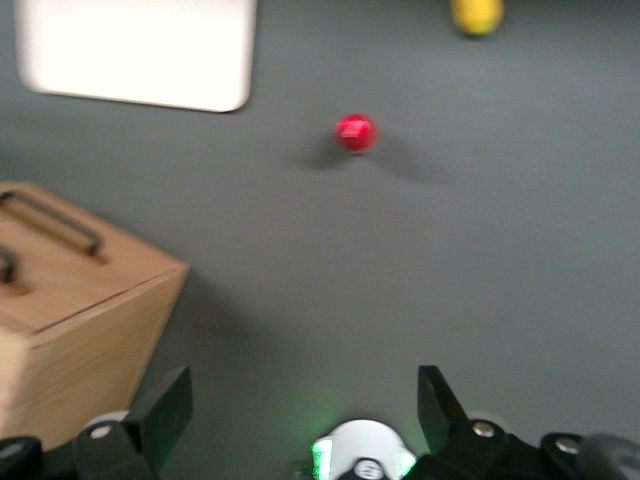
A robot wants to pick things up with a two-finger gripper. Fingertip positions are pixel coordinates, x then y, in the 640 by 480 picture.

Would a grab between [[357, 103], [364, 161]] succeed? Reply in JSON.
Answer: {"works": true}

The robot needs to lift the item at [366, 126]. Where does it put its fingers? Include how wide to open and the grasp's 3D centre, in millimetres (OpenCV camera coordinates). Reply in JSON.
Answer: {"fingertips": [[334, 140], [378, 126]], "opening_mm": 71, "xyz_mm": [50, -166, 599]}

